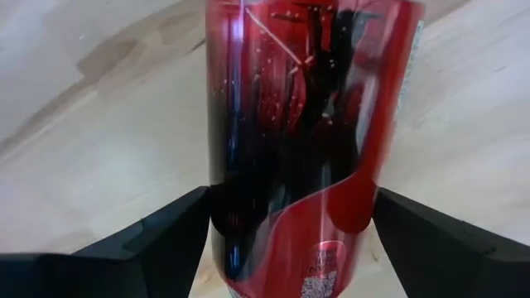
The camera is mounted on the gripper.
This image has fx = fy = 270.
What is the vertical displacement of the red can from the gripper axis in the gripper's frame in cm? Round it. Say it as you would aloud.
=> up: five centimetres
